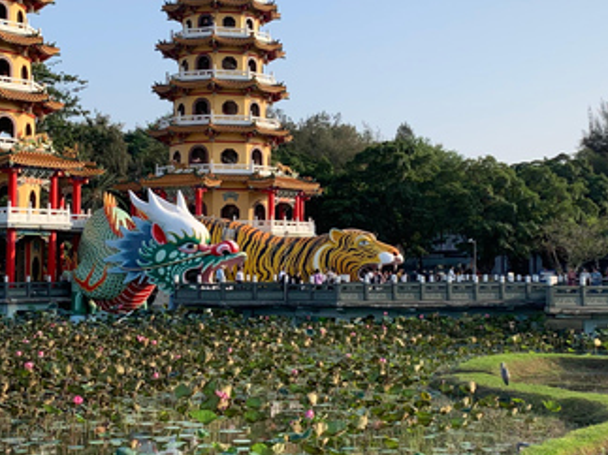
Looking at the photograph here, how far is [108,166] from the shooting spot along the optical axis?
50.9m

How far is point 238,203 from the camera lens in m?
38.9

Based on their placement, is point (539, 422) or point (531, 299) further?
point (531, 299)

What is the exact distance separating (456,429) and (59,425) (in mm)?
5773

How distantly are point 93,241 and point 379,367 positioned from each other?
13811 millimetres

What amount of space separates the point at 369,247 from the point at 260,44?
1313 centimetres

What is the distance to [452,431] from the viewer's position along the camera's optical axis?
1288cm

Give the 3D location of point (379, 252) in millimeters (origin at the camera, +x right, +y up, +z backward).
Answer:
(2617, -898, -30743)

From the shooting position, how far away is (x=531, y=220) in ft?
142

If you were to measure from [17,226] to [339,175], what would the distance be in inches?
802

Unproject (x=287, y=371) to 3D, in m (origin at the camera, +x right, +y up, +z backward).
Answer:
(-0.31, -2.68, -16.35)

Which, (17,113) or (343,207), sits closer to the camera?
(17,113)

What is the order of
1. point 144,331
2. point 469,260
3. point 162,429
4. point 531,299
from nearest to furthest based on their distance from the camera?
point 162,429
point 144,331
point 531,299
point 469,260

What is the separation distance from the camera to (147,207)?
85.3ft

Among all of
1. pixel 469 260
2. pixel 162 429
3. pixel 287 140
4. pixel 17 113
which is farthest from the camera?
pixel 469 260

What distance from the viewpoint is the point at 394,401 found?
14.4 meters

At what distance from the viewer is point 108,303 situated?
28.7 m

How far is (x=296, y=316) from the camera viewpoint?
28793 mm

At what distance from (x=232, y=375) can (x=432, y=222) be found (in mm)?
28943

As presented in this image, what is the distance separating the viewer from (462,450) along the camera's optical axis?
11612mm

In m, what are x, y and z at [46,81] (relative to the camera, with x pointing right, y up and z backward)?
(-13.81, 7.78, -48.13)

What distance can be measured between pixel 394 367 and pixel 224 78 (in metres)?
23.6

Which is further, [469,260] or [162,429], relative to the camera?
[469,260]
